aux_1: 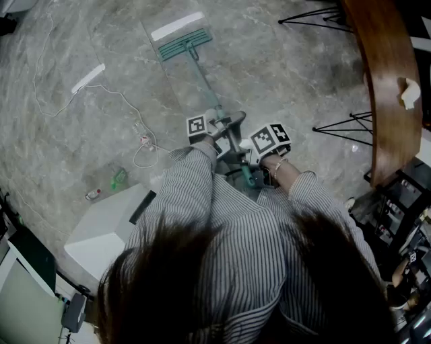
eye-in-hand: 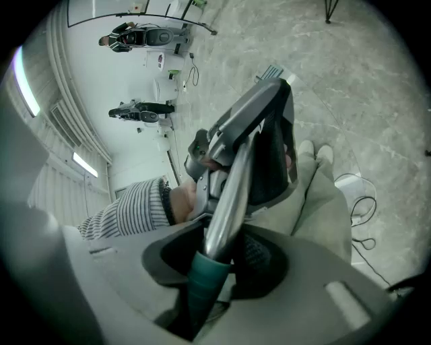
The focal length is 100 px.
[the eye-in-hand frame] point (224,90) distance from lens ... 3 feet
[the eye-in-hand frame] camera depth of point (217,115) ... 4 feet
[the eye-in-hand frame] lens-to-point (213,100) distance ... 3 feet
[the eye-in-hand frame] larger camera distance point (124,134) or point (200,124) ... Point (124,134)
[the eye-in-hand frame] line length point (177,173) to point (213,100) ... 10 feet
